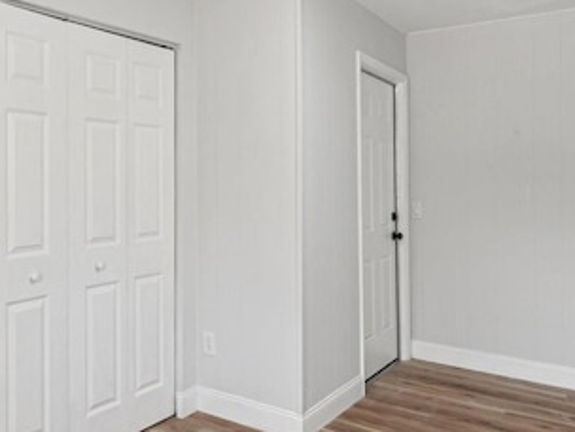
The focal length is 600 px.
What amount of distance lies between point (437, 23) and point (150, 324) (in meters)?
2.99

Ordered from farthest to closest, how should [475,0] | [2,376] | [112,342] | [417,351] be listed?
[417,351]
[475,0]
[112,342]
[2,376]

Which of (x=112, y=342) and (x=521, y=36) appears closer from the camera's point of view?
(x=112, y=342)

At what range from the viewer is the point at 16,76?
7.92ft

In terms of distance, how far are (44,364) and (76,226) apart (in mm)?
650

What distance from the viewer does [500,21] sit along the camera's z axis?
4526 millimetres

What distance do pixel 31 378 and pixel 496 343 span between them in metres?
3.32

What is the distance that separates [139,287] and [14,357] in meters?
0.84

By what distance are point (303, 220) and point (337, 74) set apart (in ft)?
3.17

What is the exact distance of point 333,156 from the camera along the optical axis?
3588mm

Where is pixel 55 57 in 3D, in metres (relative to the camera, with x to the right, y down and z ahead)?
(-1.04, -0.71, 2.60)

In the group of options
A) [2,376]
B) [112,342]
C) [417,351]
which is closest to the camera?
[2,376]

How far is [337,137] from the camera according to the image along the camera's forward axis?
363 cm

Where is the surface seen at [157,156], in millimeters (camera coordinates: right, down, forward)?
(-719, -325, 3247)

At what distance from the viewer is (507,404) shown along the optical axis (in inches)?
155

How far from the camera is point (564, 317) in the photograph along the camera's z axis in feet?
14.3

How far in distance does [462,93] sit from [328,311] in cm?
212

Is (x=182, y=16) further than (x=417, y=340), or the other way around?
(x=417, y=340)

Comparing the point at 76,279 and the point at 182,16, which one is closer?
the point at 76,279

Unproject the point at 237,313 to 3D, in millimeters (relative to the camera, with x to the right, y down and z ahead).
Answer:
(-299, 560, 3426)

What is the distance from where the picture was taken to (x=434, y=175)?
4.80m

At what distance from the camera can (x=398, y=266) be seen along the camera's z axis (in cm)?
481

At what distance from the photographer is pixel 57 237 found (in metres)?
2.62
